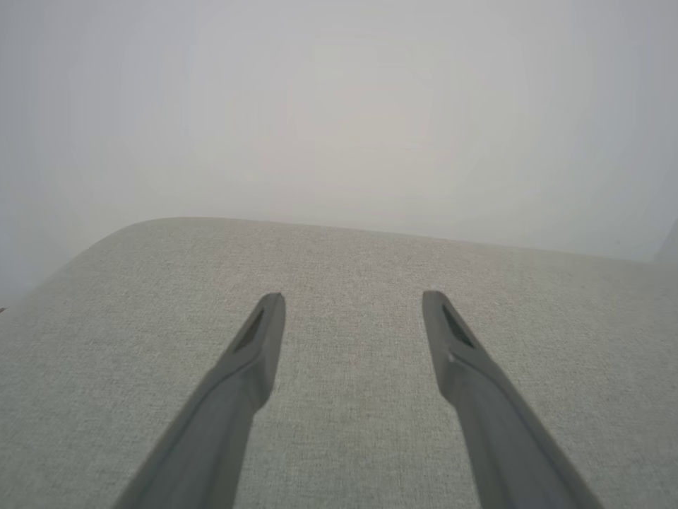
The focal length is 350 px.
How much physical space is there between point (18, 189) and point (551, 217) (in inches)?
41.75

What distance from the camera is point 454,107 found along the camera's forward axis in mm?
575

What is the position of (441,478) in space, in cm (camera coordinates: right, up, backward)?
(5.8, -12.7, -19.6)

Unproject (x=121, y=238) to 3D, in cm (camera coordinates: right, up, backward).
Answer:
(-26.8, 2.0, -44.5)

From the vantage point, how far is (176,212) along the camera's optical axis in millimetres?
705

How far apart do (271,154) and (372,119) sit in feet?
0.628

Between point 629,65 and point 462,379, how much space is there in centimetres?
72.2

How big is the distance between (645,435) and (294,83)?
0.607m

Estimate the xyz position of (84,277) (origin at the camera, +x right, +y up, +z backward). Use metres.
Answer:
(-0.257, -0.023, -0.366)

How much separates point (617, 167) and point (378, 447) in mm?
697

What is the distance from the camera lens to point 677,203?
0.631 m

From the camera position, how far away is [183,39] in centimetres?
55.0

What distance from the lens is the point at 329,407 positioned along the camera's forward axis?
0.230m

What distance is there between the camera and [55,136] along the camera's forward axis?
0.645 m

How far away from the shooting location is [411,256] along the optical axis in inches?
15.97

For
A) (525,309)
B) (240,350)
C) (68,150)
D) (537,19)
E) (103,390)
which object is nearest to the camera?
(240,350)

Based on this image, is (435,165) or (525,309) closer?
(525,309)

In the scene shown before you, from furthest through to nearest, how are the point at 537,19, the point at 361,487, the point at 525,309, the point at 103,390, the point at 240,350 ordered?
the point at 537,19 → the point at 525,309 → the point at 103,390 → the point at 361,487 → the point at 240,350

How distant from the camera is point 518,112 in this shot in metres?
0.570

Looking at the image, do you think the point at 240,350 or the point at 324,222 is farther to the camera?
the point at 324,222

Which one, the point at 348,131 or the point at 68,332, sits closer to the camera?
the point at 68,332

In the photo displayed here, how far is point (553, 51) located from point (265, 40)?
461 millimetres

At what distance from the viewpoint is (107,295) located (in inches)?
13.16
